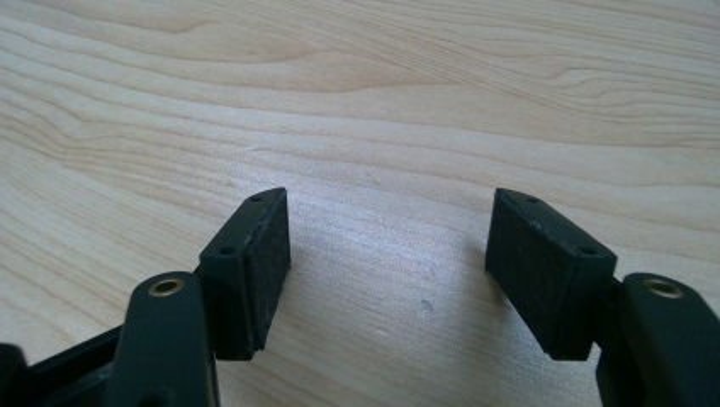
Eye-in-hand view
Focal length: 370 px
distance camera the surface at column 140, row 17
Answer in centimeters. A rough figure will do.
about 16cm

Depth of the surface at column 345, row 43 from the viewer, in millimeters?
about 155mm

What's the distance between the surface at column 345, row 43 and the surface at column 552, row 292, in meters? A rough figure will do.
about 0.13m

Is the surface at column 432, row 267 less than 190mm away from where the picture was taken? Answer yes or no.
yes

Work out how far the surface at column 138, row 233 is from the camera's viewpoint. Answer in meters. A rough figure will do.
about 0.11m

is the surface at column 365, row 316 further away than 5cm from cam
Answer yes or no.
yes

